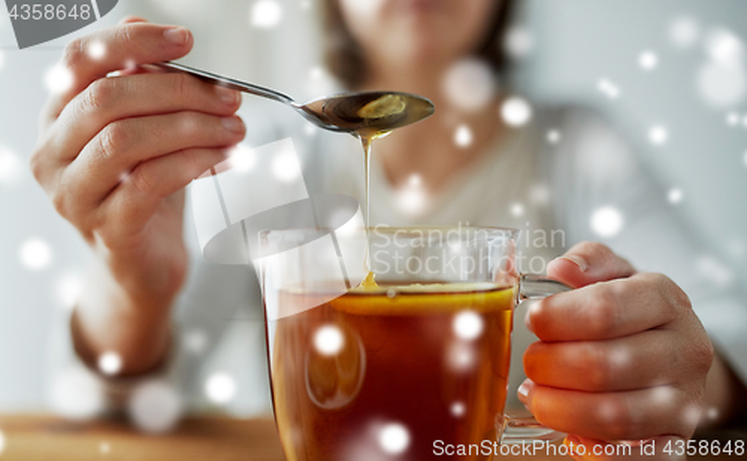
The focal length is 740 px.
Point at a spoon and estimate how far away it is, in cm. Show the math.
Location: (336, 106)
Endpoints: (151, 64), (429, 115)
Span in the image = sqrt((429 - 151)**2 + (115 - 64)**2) = 283 px
Actual span ~ 11.2 cm
Distance from the camera = focal length * actual span / span in the image = 740 * 11.2 / 283 = 29.3 cm
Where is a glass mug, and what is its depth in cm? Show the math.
Location: (395, 343)
Endpoints: (269, 355), (565, 290)
Span in the image = sqrt((565 - 269)**2 + (355 - 290)**2) = 303 px
Actual span ~ 9.7 cm
Distance from the camera = focal length * actual span / span in the image = 740 * 9.7 / 303 = 23.7 cm
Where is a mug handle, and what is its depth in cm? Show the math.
Location: (529, 422)
Endpoints: (525, 442), (540, 275)
Span in the image = sqrt((540 - 525)**2 + (442 - 275)**2) = 168 px
Actual span ~ 5.9 cm
Distance from the camera = focal length * actual span / span in the image = 740 * 5.9 / 168 = 26.0 cm
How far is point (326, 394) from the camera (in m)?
0.238
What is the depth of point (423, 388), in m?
0.233
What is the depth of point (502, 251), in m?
0.250
